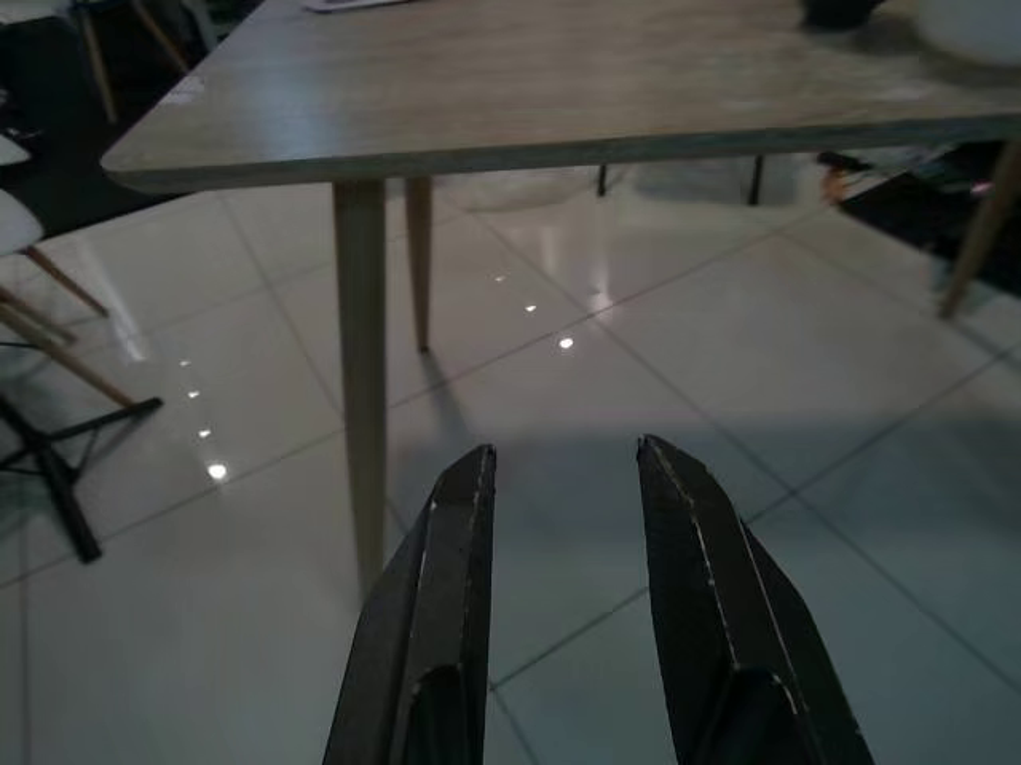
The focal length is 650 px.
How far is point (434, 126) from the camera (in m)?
0.408
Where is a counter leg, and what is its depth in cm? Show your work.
Pixel: (361, 351)
Edge pixels: (341, 389), (384, 389)
Apparent size = 384 − 341 = 43 px
True size ≈ 4.1 cm
Depth = focal length × true size ÷ apparent size = 650 × 4.1 ÷ 43 = 62.0 cm
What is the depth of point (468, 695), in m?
0.071
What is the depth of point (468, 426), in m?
1.122
